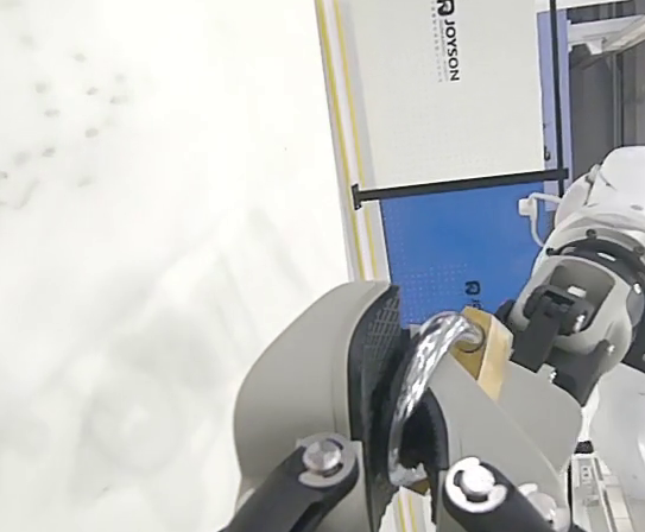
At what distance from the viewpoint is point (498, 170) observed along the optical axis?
10.409ft

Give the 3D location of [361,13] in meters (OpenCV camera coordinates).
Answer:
(0.213, -1.309, 3.142)

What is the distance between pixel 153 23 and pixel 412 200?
10.224 ft

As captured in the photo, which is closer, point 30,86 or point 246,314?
point 30,86

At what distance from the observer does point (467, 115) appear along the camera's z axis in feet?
10.257

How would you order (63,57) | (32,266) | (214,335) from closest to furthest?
(32,266)
(63,57)
(214,335)

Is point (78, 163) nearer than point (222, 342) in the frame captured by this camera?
Yes

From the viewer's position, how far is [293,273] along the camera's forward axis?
0.537 m

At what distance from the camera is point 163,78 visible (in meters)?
0.341

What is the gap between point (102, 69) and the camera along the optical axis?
0.290 meters

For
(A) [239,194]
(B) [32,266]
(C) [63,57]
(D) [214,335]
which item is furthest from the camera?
(A) [239,194]

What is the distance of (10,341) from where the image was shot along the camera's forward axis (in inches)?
8.95

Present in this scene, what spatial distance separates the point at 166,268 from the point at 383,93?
3073mm

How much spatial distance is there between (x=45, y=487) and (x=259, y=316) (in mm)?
230

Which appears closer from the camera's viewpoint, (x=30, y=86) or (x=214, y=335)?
(x=30, y=86)

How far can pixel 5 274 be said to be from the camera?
22.8cm

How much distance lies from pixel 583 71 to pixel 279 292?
11.836 metres

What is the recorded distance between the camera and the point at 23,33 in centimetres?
24.6

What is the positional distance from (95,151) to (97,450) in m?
0.137

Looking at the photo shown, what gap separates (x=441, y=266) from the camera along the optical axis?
11.281 feet

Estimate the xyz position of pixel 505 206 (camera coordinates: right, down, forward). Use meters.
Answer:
(1.046, -0.351, 3.226)

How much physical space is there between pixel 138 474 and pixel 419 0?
10.327ft

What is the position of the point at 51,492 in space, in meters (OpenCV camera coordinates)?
(-0.112, 0.093, 0.240)
